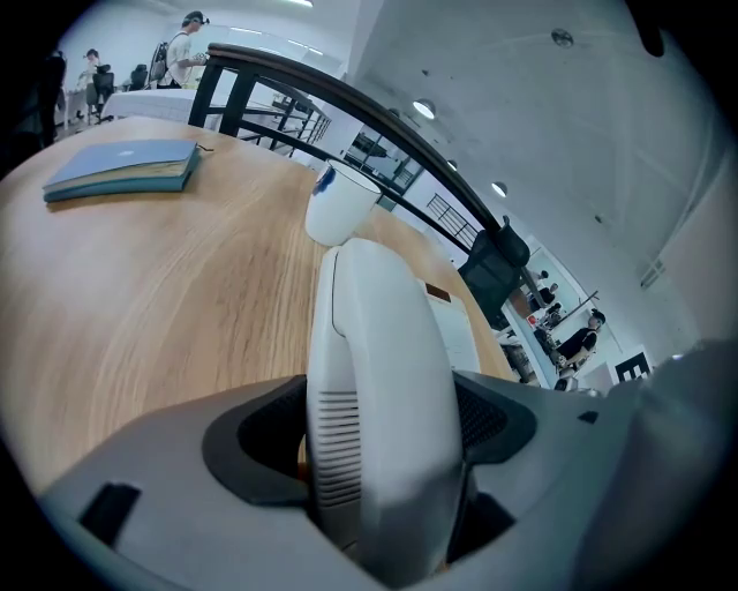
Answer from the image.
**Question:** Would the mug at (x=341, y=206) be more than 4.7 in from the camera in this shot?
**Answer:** yes

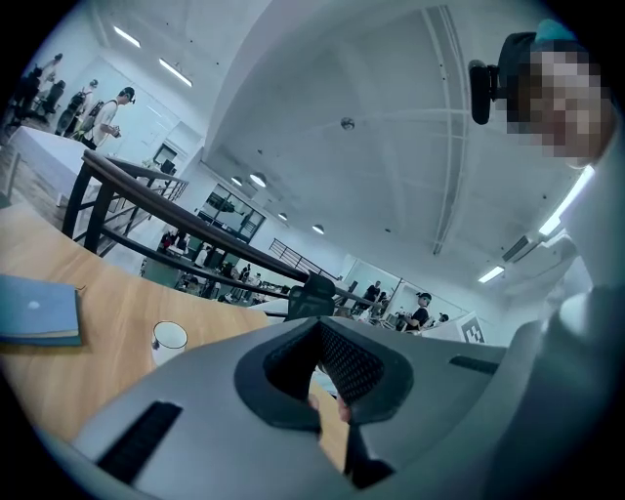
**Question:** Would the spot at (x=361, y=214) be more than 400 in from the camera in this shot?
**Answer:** no

